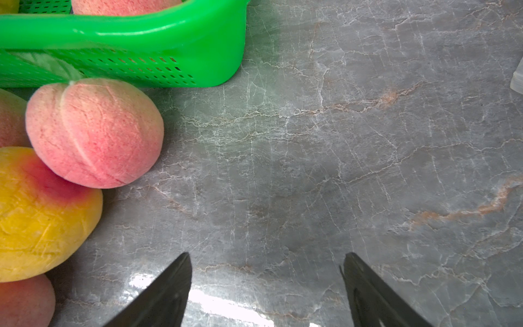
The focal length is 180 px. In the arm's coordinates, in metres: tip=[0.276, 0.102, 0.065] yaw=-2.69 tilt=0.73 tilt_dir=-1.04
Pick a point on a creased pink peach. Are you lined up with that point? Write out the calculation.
Creased pink peach: pixel (94, 133)
Where the gripper would land if lowered straight down: (270, 245)
Error right in the image ≈ -0.104 m
Error up in the image ≈ 0.066 m
Image right, in the arm's axes = (cos(yaw), sin(yaw)) = (cos(-2.69), sin(-2.69)) = (-0.900, -0.436)
Image up, in the arm's axes = (-sin(yaw), cos(yaw)) = (0.436, -0.900)
Move = error right * image right + error up * image up = -0.104 * (-0.900, -0.436) + 0.066 * (0.436, -0.900) = (0.122, -0.014) m
Target = tip + move = (0.276, 0.102) + (0.122, -0.014) = (0.398, 0.088) m
Distance to move = sqrt(0.122^2 + (-0.014)^2) = 0.123 m
Lined up (within 0.02 m)? 0.123 >= 0.02, so no
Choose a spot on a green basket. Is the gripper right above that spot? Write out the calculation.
Green basket: pixel (158, 30)
Where the gripper would land if lowered straight down: (270, 245)
Error right in the image ≈ -0.048 m
Error up in the image ≈ 0.098 m
Image right, in the arm's axes = (cos(yaw), sin(yaw)) = (cos(-2.69), sin(-2.69)) = (-0.900, -0.436)
Image up, in the arm's axes = (-sin(yaw), cos(yaw)) = (0.436, -0.900)
Move = error right * image right + error up * image up = -0.048 * (-0.900, -0.436) + 0.098 * (0.436, -0.900) = (0.086, -0.067) m
Target = tip + move = (0.276, 0.102) + (0.086, -0.067) = (0.362, 0.035) m
Distance to move = sqrt(0.086^2 + (-0.067)^2) = 0.109 m
Lined up (within 0.02 m)? 0.109 >= 0.02, so no
